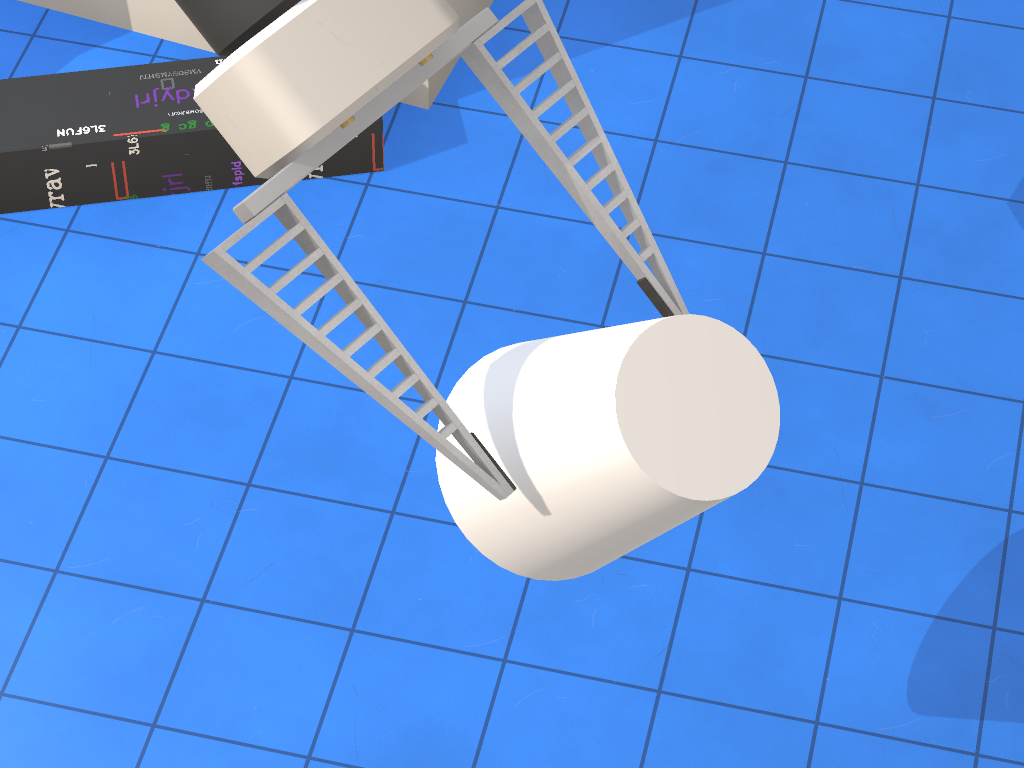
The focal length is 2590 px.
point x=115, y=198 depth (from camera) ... 1.138 m
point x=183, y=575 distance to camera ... 1.002 m
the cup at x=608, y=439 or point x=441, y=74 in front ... the cup at x=608, y=439
